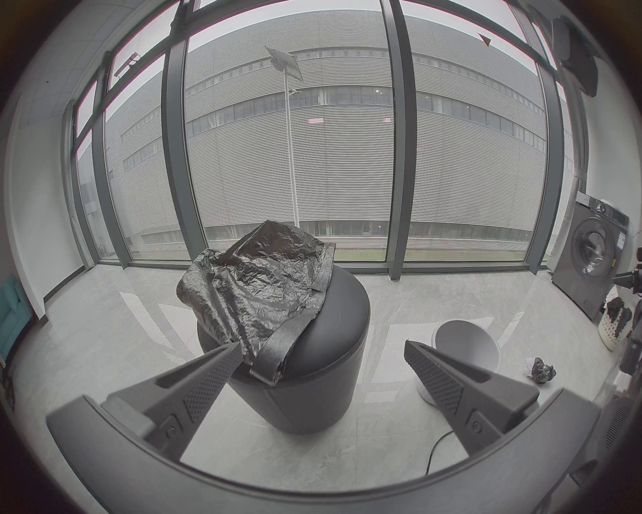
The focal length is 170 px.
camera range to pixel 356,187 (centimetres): 98
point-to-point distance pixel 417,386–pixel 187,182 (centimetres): 177
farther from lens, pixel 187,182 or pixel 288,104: pixel 187,182
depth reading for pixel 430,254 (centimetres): 111
